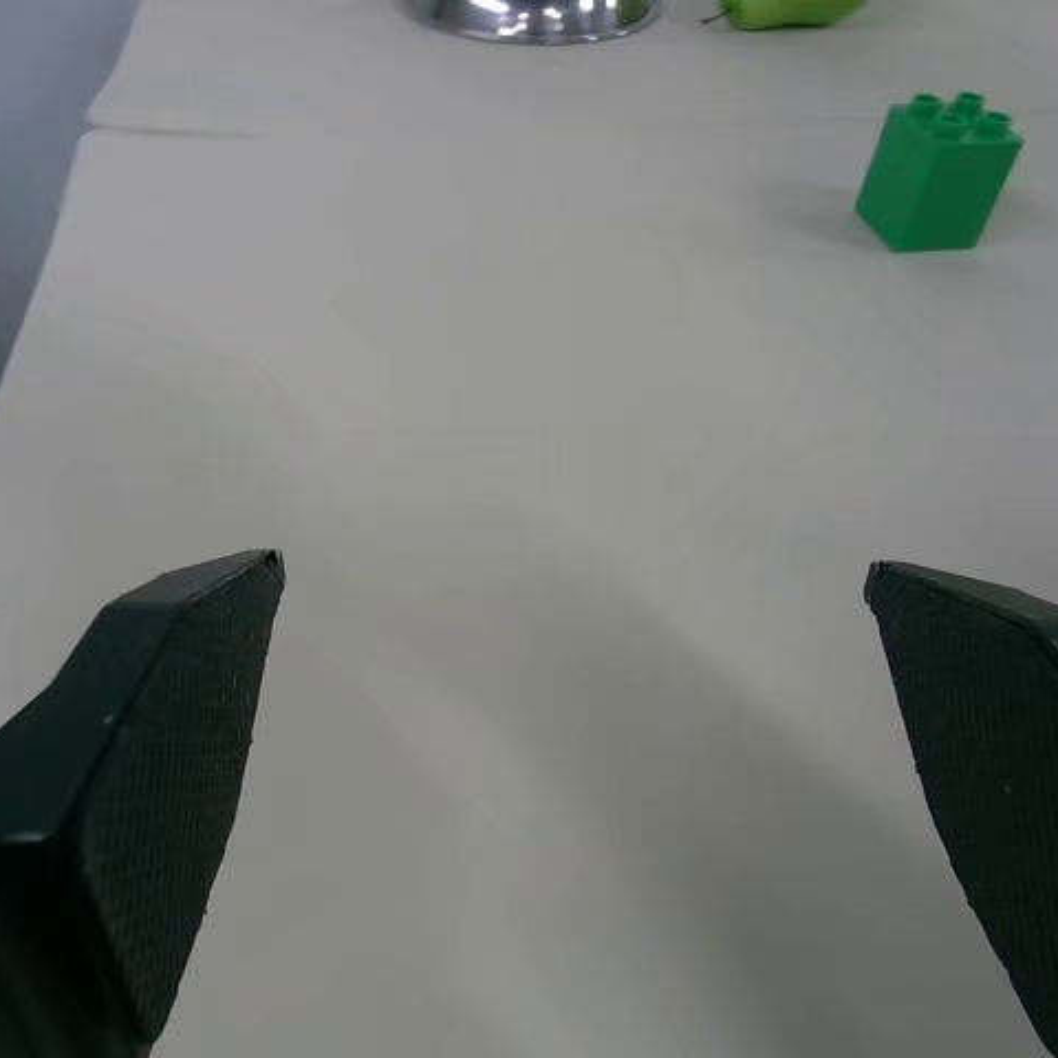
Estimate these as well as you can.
What's the actual width across the green cube at x=937, y=170? Answer: approx. 1.6 inches
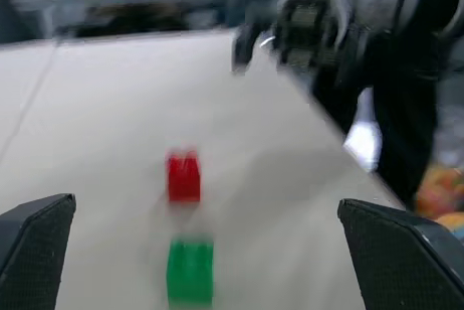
What's the actual width across the red cube at x=183, y=175? Answer: approx. 1.1 inches
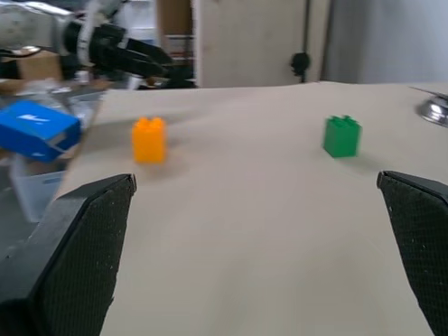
What's the actual width across the yellow-orange cube at x=150, y=139? Answer: approx. 1.4 inches
